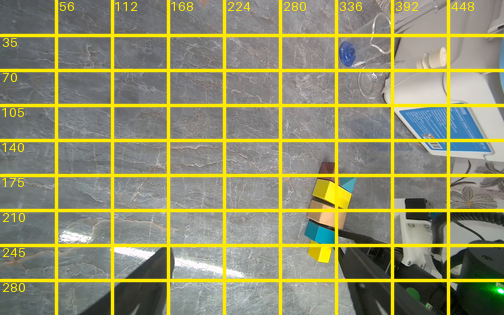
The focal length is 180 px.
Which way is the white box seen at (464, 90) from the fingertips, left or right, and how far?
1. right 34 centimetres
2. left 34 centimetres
1. right 34 centimetres
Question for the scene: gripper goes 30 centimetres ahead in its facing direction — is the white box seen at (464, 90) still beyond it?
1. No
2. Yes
1. No
